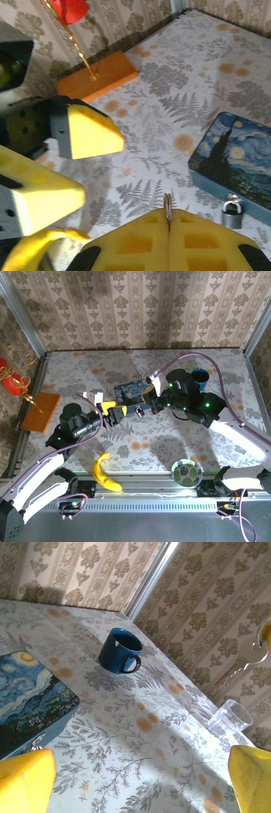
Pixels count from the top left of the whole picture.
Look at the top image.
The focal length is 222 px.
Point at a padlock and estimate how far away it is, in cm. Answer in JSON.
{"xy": [230, 212], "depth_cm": 34.6}
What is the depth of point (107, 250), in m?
0.06
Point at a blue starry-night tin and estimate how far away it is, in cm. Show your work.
Pixel: (260, 158)
Edge pixels: (240, 204), (269, 127)
Apparent span = sqrt((269 - 240)^2 + (204 - 127)^2) = 82 px
True span: about 13.3 cm
Distance = focal length * true span / apparent span = 222 * 13.3 / 82 = 36.0 cm
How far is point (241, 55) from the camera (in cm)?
57.6
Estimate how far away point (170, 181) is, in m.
0.42
